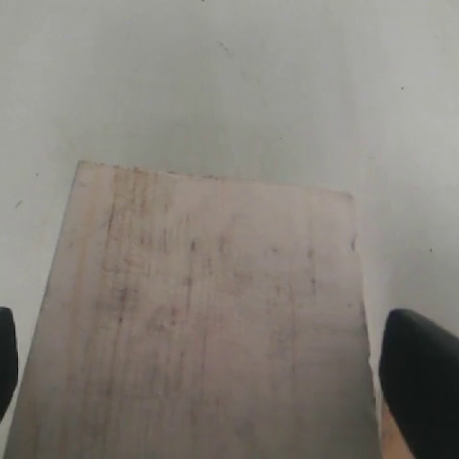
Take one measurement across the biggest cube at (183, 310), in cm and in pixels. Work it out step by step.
Physical span ≈ 7.9 cm
Edges: (40, 310), (363, 310)
Apparent span = 363 − 40 = 323 px
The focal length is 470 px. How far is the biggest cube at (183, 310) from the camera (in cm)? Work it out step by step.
Depth = focal length × physical span ÷ apparent span = 470 × 7.9 ÷ 323 = 11.5 cm
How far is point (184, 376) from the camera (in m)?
0.107
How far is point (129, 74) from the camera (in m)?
0.263
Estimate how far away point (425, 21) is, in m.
0.307
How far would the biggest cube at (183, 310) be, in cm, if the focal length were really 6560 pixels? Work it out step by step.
Depth = focal length × physical span ÷ apparent span = 6560 × 7.9 ÷ 323 = 160.4 cm
